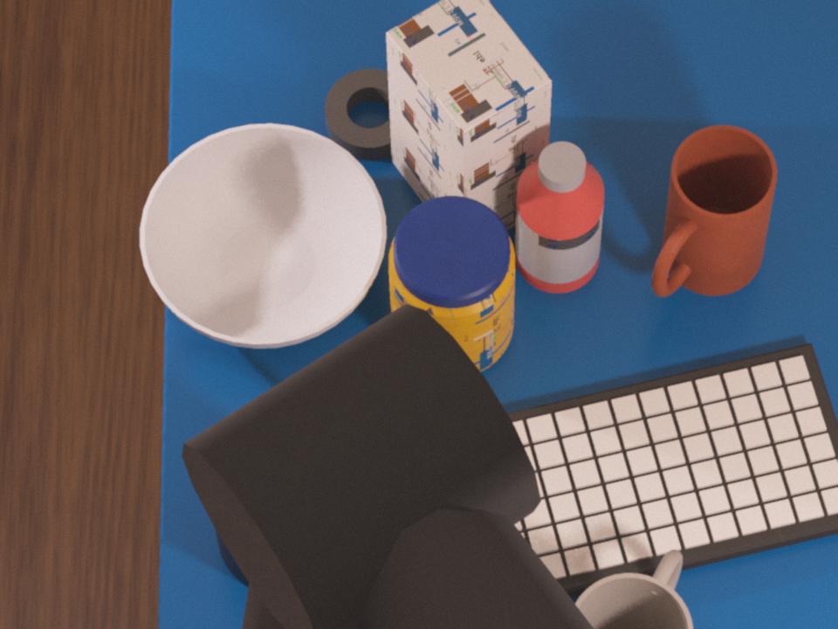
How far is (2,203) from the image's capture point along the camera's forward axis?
3219mm

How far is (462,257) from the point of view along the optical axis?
81.30 inches

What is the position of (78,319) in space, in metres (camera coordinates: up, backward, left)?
(-0.005, -3.164, 0.330)

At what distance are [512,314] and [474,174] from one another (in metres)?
0.101

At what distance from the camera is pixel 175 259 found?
2.180 metres

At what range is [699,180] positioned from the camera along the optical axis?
2.168 m

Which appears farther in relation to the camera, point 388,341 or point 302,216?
point 302,216

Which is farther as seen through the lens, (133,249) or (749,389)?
(133,249)

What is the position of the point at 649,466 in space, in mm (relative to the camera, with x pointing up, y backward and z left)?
(-98, -2112, -149)

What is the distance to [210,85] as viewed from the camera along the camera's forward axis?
7.405 feet

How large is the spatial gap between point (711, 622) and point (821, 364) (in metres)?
0.197

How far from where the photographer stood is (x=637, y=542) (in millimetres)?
2090

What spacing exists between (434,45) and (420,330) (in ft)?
2.629

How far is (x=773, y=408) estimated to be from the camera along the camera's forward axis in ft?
6.983

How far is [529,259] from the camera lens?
7.077 feet

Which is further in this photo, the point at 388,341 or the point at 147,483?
the point at 147,483

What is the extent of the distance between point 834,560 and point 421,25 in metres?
0.433
